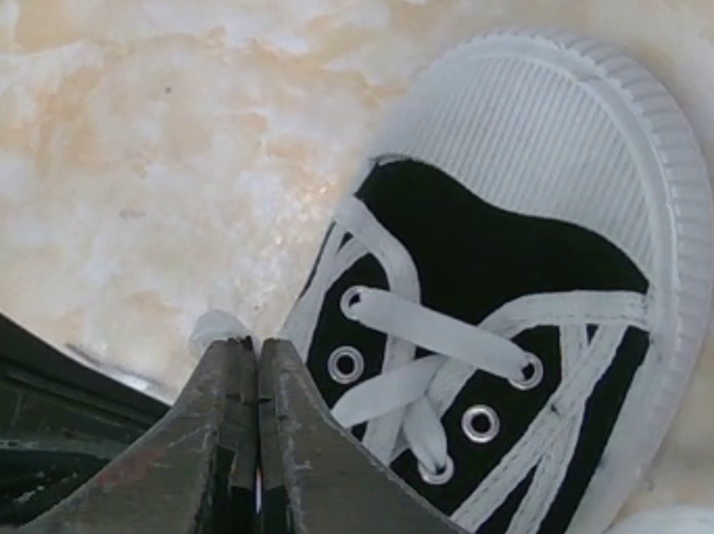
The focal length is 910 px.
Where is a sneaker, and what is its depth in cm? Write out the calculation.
Pixel: (497, 318)
Opposite edges: (356, 186), (690, 372)
Size in the image = sqrt((690 - 356)^2 + (372 - 186)^2) = 382 px
Physical size: about 9.2 cm
Depth = focal length * physical size / size in the image = 910 * 9.2 / 382 = 21.9 cm
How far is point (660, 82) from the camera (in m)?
0.24
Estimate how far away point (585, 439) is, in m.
0.20
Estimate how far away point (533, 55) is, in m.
0.22
